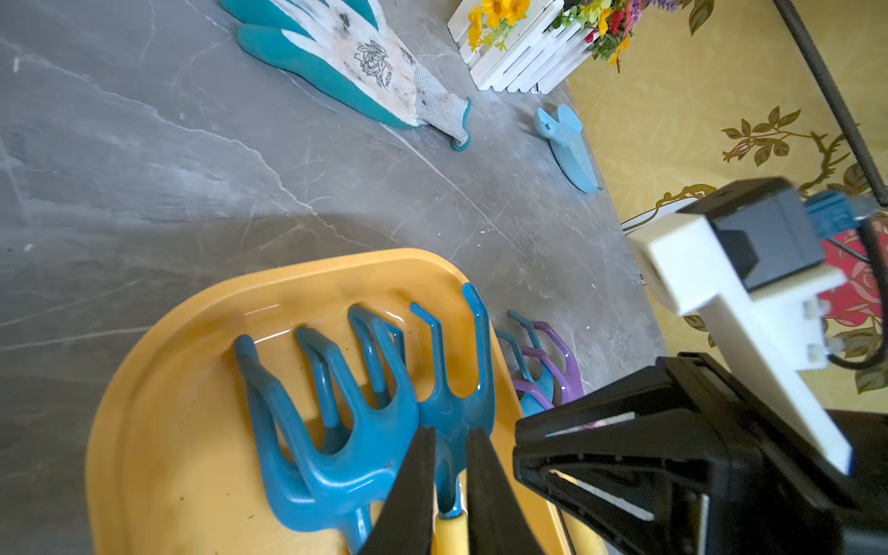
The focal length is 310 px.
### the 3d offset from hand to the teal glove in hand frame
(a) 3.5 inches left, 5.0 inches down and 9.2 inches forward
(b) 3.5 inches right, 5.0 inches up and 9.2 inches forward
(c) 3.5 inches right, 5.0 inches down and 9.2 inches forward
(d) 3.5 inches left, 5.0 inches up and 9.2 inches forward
(d) 3.5 inches left, 5.0 inches up and 9.2 inches forward

